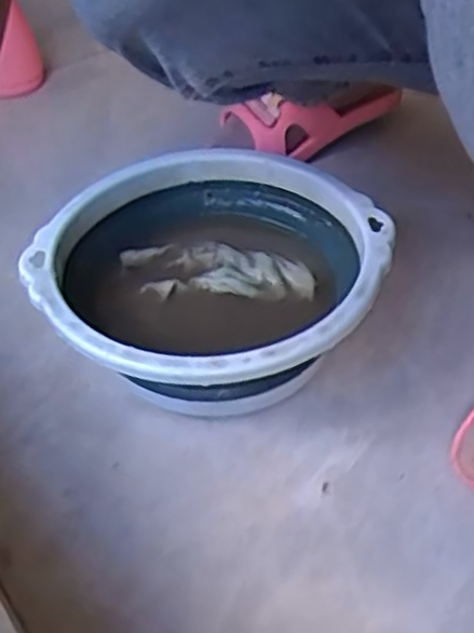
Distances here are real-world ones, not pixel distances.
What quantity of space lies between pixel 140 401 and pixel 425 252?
28.2 centimetres

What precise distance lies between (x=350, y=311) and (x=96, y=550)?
0.212 meters

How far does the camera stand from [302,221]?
23.36 inches

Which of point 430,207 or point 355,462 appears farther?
point 430,207

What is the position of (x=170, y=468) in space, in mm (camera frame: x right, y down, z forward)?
(-44, 100, 508)

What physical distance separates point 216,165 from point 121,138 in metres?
0.224

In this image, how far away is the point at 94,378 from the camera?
1.884 ft

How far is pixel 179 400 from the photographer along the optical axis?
51.4 centimetres

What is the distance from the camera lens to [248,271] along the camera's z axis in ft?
1.883

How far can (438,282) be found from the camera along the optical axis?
2.067 ft

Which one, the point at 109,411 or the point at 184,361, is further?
the point at 109,411

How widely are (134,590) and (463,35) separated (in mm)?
344

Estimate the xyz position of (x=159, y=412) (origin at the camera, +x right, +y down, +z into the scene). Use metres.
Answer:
(-0.055, 0.068, 0.543)

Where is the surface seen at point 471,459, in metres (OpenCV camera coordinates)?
(0.146, 0.089, 0.473)

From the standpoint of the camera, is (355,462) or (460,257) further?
(460,257)

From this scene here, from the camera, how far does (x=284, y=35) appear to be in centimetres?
44.4

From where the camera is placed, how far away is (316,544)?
46.0 cm

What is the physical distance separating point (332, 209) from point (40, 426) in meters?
0.261

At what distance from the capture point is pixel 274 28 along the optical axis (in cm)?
44.0

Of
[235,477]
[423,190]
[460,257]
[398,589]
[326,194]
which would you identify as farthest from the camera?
[423,190]

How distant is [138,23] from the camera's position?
1.431ft

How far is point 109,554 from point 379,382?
22.5cm

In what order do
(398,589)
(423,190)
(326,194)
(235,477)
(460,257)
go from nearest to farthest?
1. (398,589)
2. (235,477)
3. (326,194)
4. (460,257)
5. (423,190)
